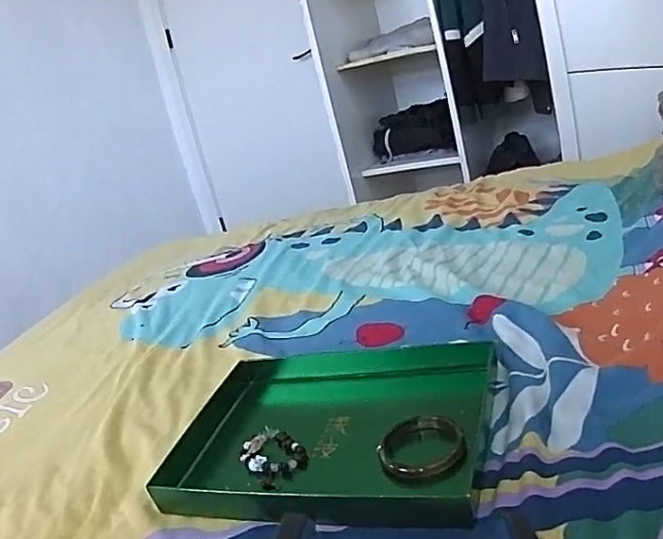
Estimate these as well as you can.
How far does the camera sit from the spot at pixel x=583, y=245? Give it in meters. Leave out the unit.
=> 0.807
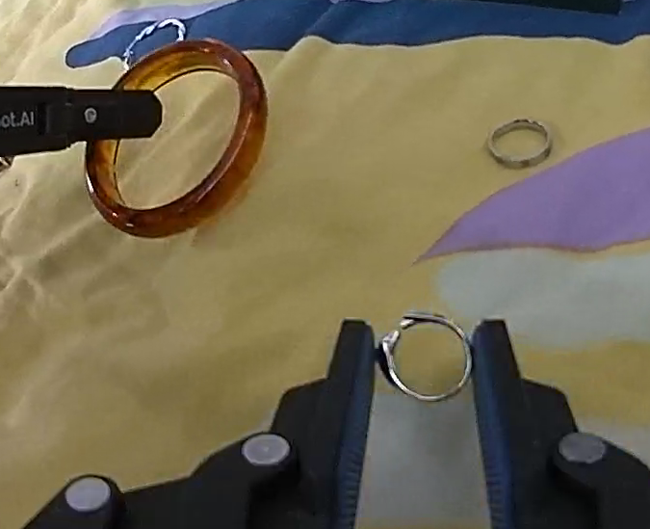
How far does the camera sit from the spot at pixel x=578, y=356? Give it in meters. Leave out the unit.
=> 0.133
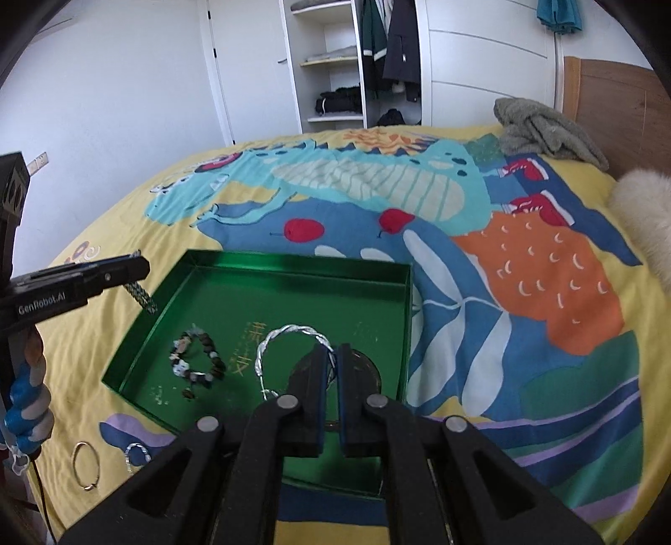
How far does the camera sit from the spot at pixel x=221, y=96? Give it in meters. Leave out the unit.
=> 1.781
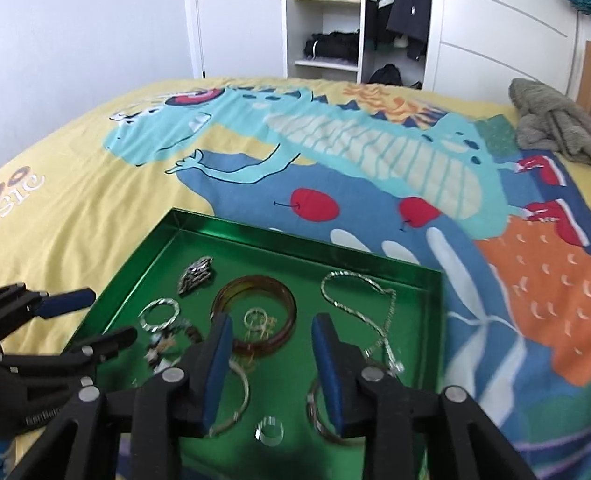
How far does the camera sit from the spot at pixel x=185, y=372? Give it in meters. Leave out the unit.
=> 0.075
